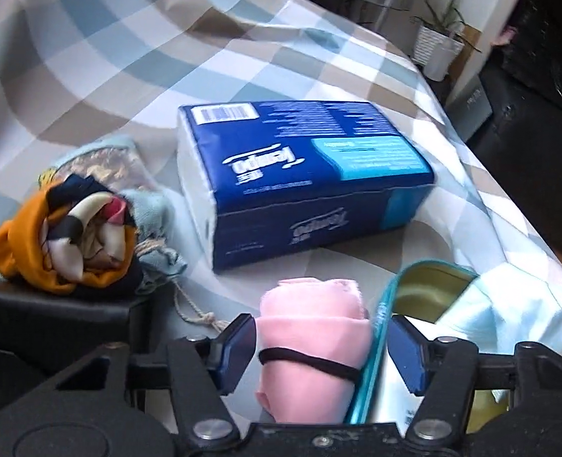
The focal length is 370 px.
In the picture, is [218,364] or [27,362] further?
[27,362]

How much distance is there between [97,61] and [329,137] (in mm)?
278

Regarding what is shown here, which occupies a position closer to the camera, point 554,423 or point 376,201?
point 554,423

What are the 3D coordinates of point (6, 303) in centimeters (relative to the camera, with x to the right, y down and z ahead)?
(-11.6, 3.1, 12.3)

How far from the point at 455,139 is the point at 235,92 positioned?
14.09 inches

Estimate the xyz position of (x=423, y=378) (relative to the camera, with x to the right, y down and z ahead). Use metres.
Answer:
(0.036, 0.039, 0.086)

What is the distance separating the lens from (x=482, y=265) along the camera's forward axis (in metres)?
0.30

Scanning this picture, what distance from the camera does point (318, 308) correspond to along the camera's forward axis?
6.75 inches

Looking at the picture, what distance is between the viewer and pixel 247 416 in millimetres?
169

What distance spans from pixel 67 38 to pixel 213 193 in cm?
29.8

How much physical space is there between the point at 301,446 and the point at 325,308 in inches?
4.73

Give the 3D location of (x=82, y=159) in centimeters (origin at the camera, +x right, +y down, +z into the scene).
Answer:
(-13.3, -4.5, 21.9)

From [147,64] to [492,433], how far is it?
1.407ft

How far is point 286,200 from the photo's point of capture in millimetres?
203

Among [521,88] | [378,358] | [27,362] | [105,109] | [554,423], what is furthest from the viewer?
[521,88]

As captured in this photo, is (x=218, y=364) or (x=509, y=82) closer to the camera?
(x=218, y=364)

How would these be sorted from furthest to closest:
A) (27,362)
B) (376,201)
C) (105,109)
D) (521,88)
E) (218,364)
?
(521,88) > (105,109) > (376,201) > (27,362) > (218,364)

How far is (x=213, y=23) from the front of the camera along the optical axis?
0.44 metres

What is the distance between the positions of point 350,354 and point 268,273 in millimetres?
84

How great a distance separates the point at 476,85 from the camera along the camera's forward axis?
0.97 metres

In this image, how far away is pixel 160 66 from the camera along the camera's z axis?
1.226 ft

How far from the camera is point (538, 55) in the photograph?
33.17 inches

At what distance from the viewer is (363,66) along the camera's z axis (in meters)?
0.48
